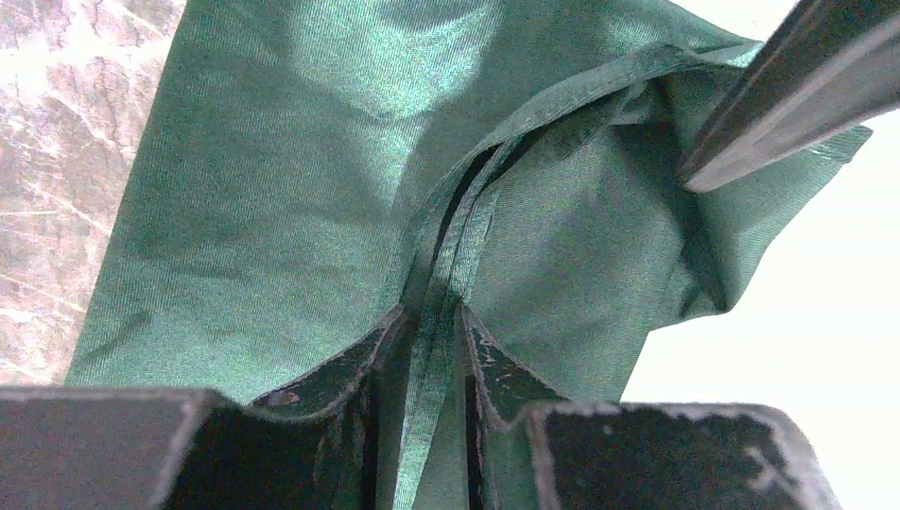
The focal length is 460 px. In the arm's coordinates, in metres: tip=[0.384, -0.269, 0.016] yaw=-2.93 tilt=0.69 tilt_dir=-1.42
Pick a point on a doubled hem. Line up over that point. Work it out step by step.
Doubled hem: pixel (456, 213)
Where the gripper would land: (430, 311)
Offset right in the image: about 0.008 m
Offset up in the image: about 0.032 m
Image right, in the arm's axes = (cos(yaw), sin(yaw)) = (cos(-2.93), sin(-2.93)) = (-0.978, -0.210)
Image up, in the arm's axes = (-sin(yaw), cos(yaw)) = (0.210, -0.978)
Move = offset right * image right + offset up * image up = 0.008 * (-0.978, -0.210) + 0.032 * (0.210, -0.978) = (-0.001, -0.033) m
Target = tip + move = (0.384, -0.269) + (-0.001, -0.033) = (0.383, -0.302) m
Distance to move = sqrt((-0.001)^2 + (-0.033)^2) = 0.033 m
Lined up before the move (within 0.02 m)? 0.033 >= 0.02, so no
